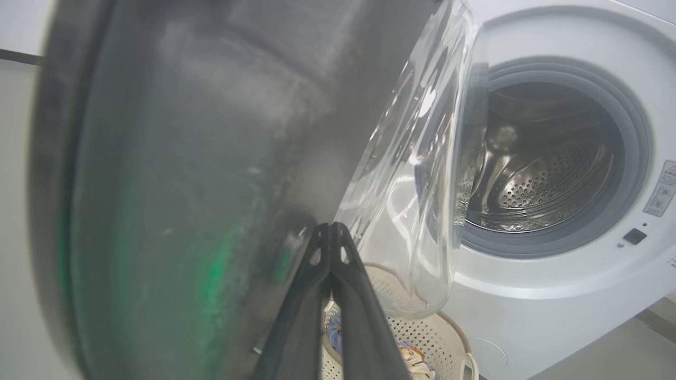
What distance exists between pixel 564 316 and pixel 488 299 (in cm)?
11.9

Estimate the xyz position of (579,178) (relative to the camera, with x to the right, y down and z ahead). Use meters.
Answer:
(0.365, -0.010, 0.378)

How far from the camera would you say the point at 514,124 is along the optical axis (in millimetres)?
394

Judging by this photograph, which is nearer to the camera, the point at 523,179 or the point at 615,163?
the point at 615,163

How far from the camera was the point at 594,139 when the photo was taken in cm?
35.0

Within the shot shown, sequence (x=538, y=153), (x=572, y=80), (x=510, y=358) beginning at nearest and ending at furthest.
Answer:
(x=572, y=80)
(x=538, y=153)
(x=510, y=358)

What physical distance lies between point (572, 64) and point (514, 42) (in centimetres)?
7.5

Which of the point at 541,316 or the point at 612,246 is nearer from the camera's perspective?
the point at 612,246

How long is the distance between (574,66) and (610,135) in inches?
4.45

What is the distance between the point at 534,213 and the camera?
1.400ft

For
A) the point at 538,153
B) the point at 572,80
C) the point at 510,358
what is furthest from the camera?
the point at 510,358

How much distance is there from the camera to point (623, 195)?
34.8 cm

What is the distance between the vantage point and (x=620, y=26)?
0.261m

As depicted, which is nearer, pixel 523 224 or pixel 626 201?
pixel 626 201

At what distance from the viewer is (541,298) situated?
0.437m

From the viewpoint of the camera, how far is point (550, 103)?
354 millimetres

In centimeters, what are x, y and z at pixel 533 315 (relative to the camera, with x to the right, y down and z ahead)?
(35.3, 23.5, 45.3)

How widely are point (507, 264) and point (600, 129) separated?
0.843 ft

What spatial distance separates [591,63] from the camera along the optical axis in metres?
0.299

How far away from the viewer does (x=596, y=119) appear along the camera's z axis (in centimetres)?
33.6

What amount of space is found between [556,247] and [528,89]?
0.259m

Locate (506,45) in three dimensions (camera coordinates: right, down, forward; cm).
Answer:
(22.1, -18.1, 33.1)

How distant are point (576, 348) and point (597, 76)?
1.492ft
